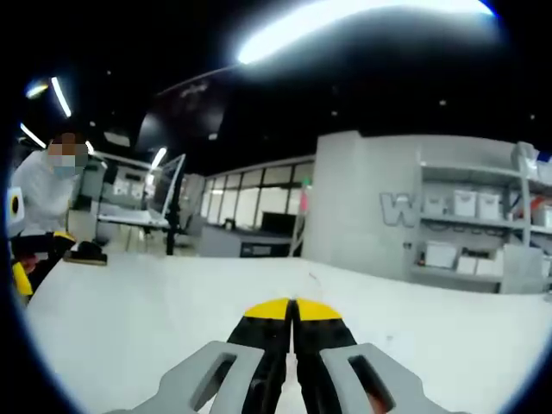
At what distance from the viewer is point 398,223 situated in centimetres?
220.8

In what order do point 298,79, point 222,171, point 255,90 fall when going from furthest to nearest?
1. point 222,171
2. point 255,90
3. point 298,79

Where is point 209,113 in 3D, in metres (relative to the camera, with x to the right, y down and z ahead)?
(-0.273, -0.354, 0.523)

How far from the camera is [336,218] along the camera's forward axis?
2670 millimetres

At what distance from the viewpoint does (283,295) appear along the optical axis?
18.95 inches

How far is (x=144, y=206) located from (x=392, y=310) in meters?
5.72

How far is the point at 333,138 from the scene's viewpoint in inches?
111.47

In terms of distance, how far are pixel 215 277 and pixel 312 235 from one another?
7.848ft

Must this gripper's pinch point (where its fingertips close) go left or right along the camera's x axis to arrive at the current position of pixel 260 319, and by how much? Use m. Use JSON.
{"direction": "left", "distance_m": 0.025}

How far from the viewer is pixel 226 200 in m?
5.22

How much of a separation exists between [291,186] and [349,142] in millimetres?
1771

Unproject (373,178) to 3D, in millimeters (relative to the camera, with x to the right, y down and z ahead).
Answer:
(1280, -552, 2481)

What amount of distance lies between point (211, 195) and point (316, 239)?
3.91 meters

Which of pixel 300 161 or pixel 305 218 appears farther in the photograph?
pixel 300 161

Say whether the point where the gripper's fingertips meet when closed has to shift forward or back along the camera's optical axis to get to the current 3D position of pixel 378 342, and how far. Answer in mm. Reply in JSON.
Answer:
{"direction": "forward", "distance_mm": 129}

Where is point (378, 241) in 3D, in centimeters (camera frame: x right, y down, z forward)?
(125.1, 35.9, 230.9)

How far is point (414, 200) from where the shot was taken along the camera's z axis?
209.2 centimetres

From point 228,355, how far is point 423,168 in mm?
2262

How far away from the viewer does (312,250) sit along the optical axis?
9.166 ft

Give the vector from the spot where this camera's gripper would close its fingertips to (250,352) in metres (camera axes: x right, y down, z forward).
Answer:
(-0.025, -0.005, -0.075)

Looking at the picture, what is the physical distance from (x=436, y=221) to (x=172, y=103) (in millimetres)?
2812

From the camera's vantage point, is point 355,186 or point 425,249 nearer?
point 425,249

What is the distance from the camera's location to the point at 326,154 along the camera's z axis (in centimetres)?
287.3

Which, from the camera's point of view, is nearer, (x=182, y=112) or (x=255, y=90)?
(x=182, y=112)

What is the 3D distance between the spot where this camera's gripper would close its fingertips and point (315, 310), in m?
0.04

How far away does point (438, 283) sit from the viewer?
62.27 inches

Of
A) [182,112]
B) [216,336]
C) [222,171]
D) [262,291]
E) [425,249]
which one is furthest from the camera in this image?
[222,171]
